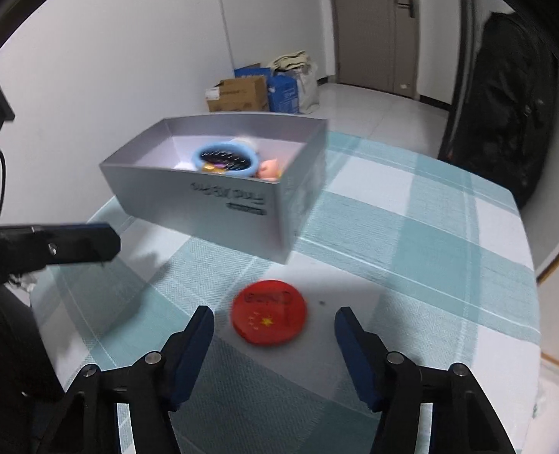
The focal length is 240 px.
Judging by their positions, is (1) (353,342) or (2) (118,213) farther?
(2) (118,213)

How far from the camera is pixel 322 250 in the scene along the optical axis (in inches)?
6.02

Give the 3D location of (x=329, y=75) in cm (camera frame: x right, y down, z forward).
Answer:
(52.2, -159.3, 207.4)

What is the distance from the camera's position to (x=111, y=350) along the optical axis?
10.8 centimetres

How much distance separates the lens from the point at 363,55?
174.9cm

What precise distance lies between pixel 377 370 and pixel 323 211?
0.131 metres

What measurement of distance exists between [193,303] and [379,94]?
91.89 inches

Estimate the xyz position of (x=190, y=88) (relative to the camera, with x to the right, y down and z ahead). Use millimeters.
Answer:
(-423, -684, 948)

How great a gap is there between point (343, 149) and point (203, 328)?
0.230 meters

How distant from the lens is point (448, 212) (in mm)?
168

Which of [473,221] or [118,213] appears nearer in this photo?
[473,221]

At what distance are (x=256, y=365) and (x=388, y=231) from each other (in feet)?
0.413

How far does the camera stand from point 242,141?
0.675 ft

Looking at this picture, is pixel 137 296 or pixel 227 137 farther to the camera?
pixel 227 137

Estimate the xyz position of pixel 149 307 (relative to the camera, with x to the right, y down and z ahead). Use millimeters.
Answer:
(-85, 51, 131)

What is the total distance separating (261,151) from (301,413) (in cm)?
19.9

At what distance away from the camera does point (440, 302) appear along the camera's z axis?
4.50 inches

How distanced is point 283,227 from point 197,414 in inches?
4.38

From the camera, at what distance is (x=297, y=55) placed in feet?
3.705

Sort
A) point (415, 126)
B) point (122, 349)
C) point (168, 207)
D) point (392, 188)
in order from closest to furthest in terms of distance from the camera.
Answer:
point (122, 349), point (168, 207), point (392, 188), point (415, 126)

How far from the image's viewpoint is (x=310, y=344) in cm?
11.0

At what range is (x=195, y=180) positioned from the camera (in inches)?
4.92

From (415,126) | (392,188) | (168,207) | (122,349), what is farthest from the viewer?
(415,126)
